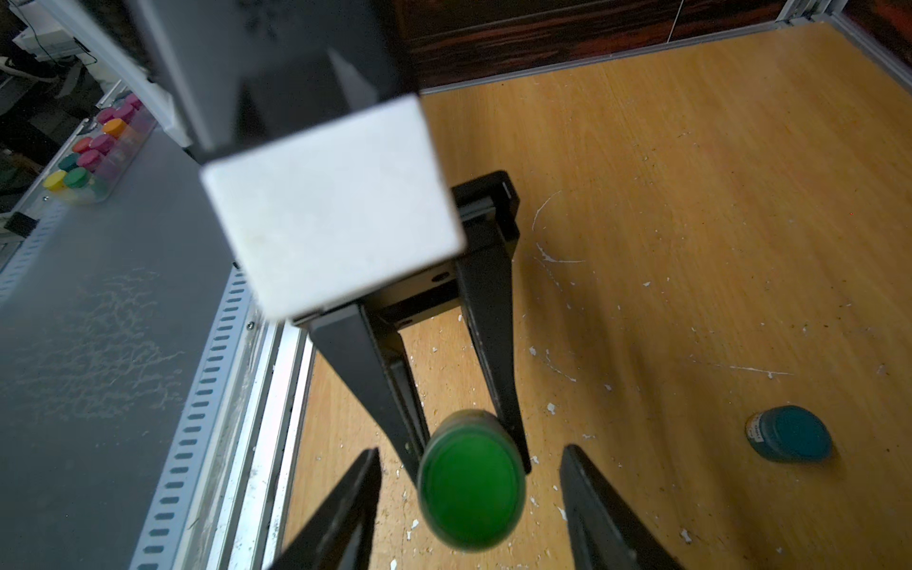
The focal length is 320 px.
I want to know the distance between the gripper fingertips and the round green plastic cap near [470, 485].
Around 0.6 centimetres
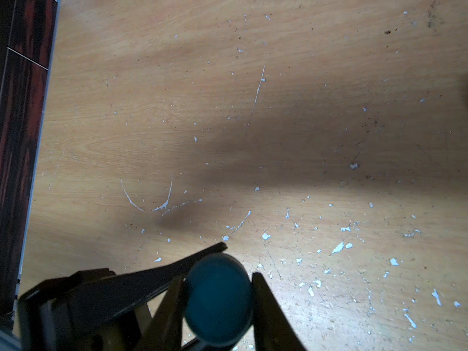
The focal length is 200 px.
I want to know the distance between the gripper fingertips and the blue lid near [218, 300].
Around 1.2 centimetres
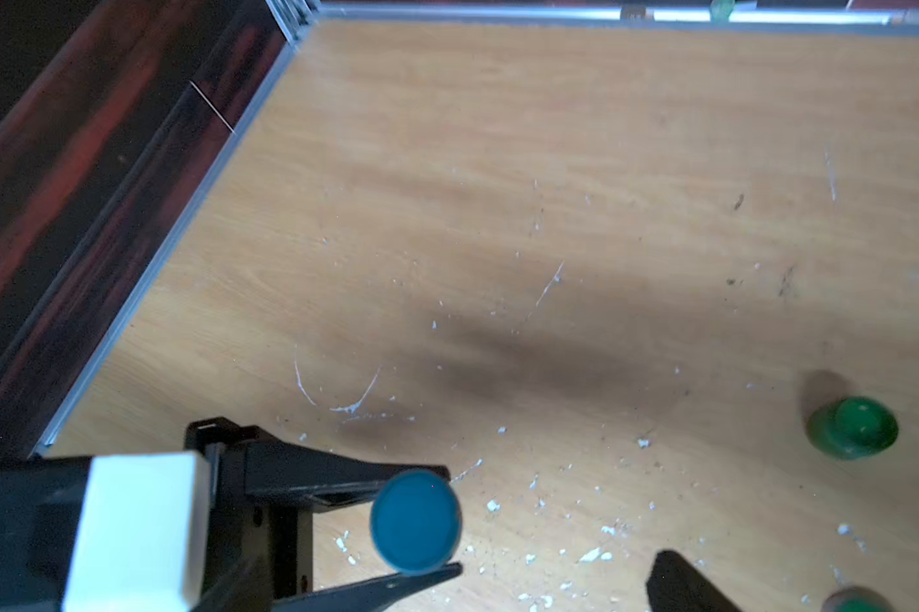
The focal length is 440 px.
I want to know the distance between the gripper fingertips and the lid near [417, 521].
Around 5.9 centimetres
